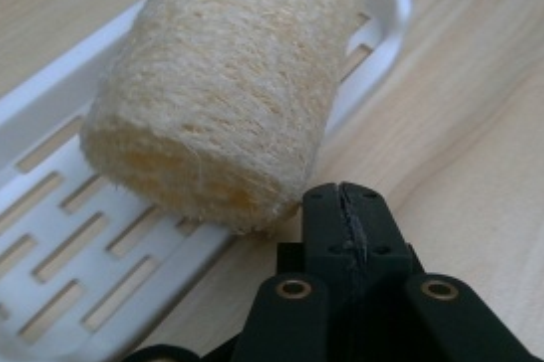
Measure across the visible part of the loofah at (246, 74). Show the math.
Real size ≈ 4.6 cm
Opposite edges: (129, 32), (330, 105)
Size in the image = √((330 − 129)² + (105 − 32)²) = 214 px
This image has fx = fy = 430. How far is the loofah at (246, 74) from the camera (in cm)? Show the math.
Distance from the camera = focal length × real size ÷ size in the image = 430 × 4.6 ÷ 214 = 9.2 cm
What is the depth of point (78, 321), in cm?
10.4
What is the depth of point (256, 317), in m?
0.064
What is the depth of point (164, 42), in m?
0.085
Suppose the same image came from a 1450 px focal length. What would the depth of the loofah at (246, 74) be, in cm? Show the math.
Distance from the camera = focal length × real size ÷ size in the image = 1450 × 4.6 ÷ 214 = 31.2 cm
